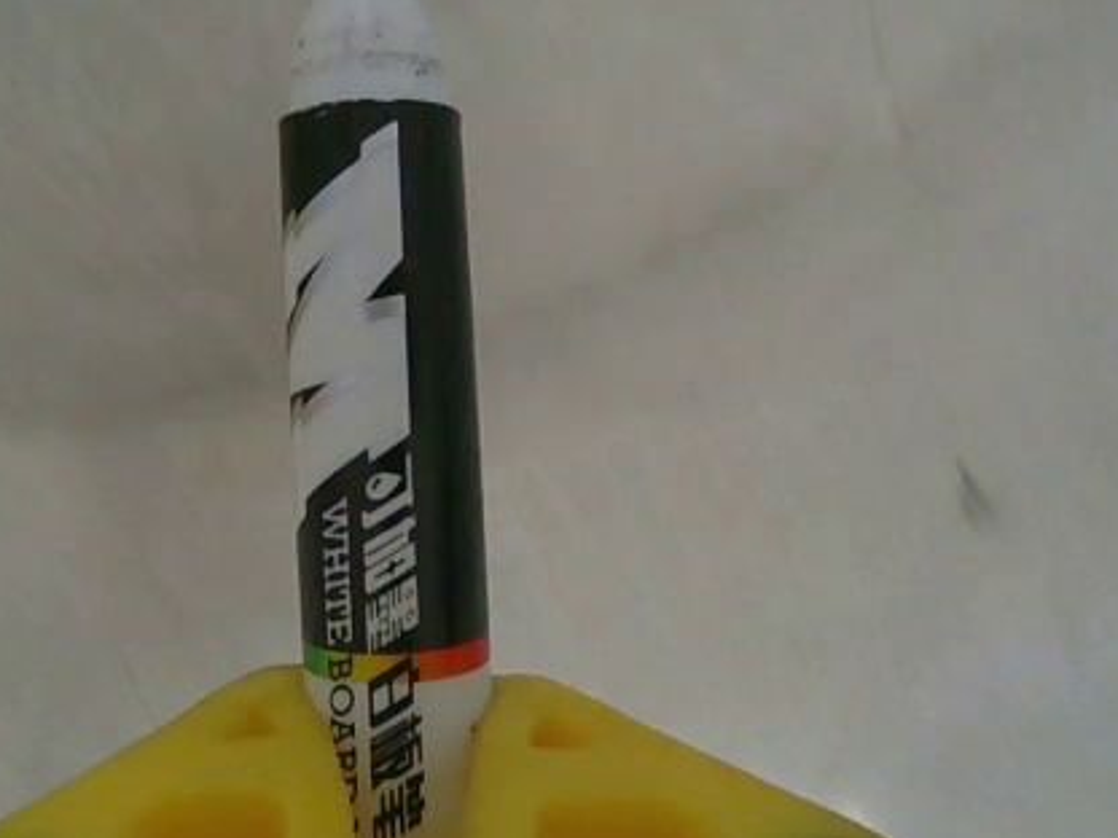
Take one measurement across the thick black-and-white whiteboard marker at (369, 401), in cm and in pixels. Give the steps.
Real size ≈ 1.4 cm
Edges: (290, 406), (473, 396)
Size in pixels = √((473 − 290)² + (406 − 396)²) = 183 px
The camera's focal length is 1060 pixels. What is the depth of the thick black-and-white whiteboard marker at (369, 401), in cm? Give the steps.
Depth = focal length × real size / size in pixels = 1060 × 1.4 / 183 = 8.1 cm
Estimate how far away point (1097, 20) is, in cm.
13.2
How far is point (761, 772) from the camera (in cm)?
14.3
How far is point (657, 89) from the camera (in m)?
0.128
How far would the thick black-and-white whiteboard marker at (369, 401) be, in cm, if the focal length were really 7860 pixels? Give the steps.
Depth = focal length × real size / size in pixels = 7860 × 1.4 / 183 = 60.1 cm
